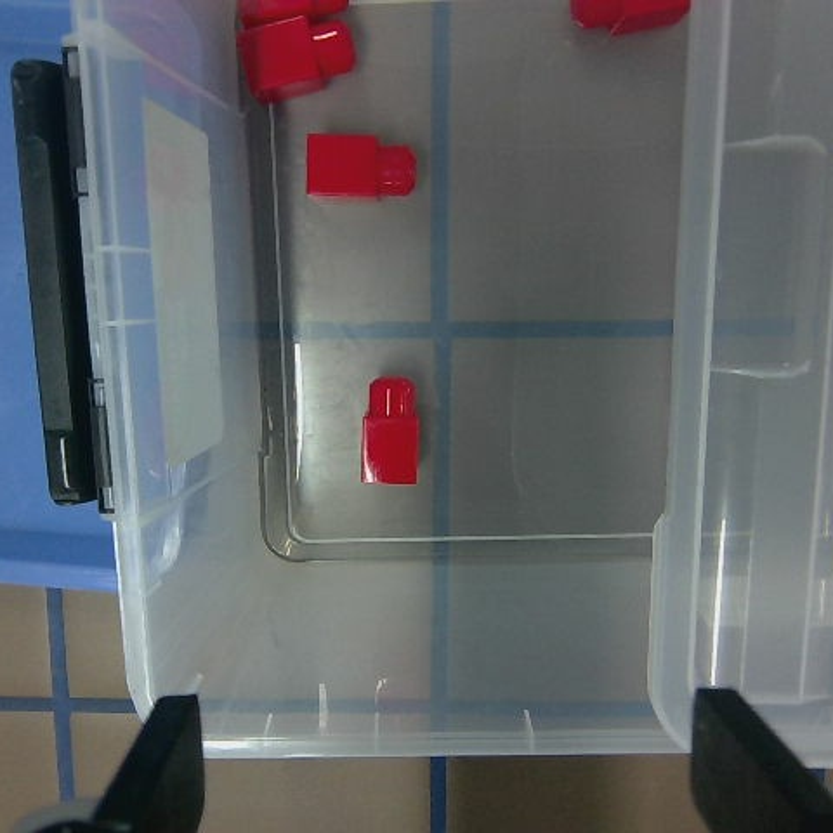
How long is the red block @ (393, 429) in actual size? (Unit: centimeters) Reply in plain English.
Roughly 6.0cm at its longest.
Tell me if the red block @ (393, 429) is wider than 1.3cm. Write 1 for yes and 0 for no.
1
